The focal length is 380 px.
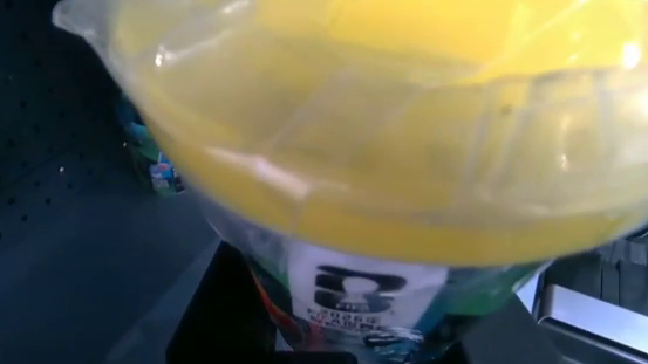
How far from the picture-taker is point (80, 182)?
377 mm

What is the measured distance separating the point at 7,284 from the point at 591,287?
23.14 inches

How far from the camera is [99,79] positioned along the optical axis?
0.365 m

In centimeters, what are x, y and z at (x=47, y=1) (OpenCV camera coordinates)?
(-21.9, -14.3, 29.6)

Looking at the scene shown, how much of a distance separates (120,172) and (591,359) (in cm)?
53.9

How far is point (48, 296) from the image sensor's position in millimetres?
303

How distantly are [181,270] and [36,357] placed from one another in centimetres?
12.0

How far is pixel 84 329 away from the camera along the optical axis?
290mm

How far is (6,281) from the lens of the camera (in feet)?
1.000

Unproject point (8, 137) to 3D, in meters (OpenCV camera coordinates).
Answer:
(-0.264, -0.037, 0.308)

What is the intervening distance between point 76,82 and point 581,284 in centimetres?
57.4

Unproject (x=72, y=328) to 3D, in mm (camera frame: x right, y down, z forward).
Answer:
(-199, 116, 289)

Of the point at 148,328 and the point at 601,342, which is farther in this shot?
the point at 601,342

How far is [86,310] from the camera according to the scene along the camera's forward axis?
0.300 meters

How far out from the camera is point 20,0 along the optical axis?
279 millimetres

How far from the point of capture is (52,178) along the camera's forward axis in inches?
13.87

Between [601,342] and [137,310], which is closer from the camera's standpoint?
[137,310]

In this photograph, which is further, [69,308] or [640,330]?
[640,330]

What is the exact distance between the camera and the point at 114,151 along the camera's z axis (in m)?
0.407

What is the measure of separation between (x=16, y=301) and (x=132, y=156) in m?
0.170

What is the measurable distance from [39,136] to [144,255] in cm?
14.2
